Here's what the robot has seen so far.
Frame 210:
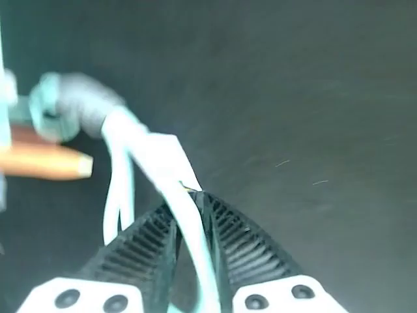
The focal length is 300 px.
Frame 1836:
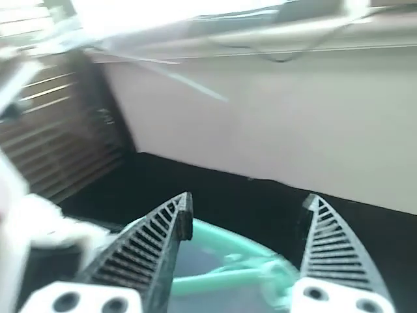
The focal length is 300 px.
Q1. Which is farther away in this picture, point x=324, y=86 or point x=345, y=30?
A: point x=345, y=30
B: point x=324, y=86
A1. B: point x=324, y=86

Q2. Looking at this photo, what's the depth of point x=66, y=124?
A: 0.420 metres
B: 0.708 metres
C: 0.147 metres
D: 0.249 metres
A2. B: 0.708 metres

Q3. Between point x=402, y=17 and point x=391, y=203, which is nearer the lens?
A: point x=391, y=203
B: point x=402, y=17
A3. B: point x=402, y=17

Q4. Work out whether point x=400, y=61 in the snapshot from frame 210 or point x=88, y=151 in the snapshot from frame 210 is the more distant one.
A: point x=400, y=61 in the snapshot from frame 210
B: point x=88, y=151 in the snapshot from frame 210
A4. A: point x=400, y=61 in the snapshot from frame 210

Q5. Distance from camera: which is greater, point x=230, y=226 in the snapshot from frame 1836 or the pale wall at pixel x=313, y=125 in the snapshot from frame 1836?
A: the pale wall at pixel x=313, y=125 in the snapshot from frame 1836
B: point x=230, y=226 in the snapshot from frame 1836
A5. B: point x=230, y=226 in the snapshot from frame 1836

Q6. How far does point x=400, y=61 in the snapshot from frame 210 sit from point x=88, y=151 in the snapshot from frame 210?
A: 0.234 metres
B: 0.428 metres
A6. A: 0.234 metres

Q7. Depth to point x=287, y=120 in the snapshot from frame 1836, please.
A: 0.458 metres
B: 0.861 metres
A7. A: 0.458 metres

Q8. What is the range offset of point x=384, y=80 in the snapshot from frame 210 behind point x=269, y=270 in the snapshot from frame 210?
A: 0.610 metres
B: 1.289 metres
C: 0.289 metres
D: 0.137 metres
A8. D: 0.137 metres

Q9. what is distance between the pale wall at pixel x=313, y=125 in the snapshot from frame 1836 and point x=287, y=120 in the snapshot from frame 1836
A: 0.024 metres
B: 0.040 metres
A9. B: 0.040 metres

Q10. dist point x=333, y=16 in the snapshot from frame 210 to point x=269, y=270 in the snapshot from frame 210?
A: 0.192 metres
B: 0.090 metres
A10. A: 0.192 metres

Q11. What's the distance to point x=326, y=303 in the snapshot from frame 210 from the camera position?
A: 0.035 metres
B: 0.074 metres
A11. B: 0.074 metres

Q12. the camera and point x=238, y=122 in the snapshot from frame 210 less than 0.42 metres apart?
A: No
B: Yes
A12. B: Yes

